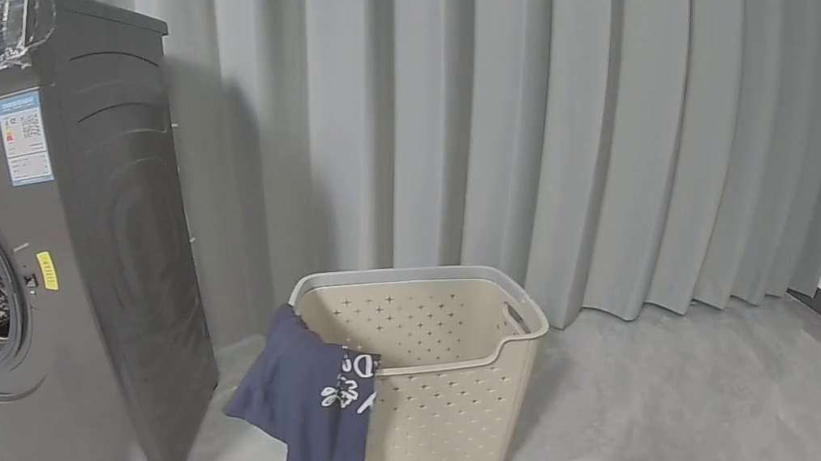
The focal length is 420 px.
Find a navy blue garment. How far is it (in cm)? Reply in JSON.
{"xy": [304, 392], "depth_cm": 53.2}
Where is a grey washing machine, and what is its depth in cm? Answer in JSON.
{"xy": [12, 258], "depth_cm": 49.9}
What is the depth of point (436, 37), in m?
0.857
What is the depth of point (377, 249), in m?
1.089
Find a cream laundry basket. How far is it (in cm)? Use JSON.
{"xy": [456, 335], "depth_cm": 82.9}
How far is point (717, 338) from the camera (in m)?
1.109
